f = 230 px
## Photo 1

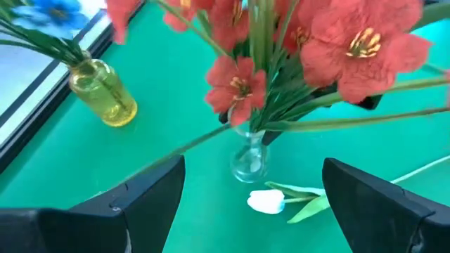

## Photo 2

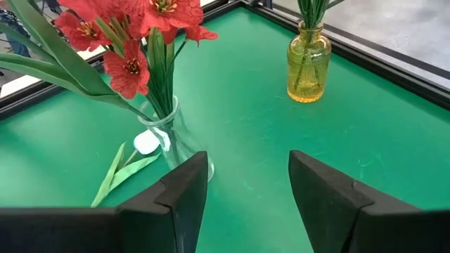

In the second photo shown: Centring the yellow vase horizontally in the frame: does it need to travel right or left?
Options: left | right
left

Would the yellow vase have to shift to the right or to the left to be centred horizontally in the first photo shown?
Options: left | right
right

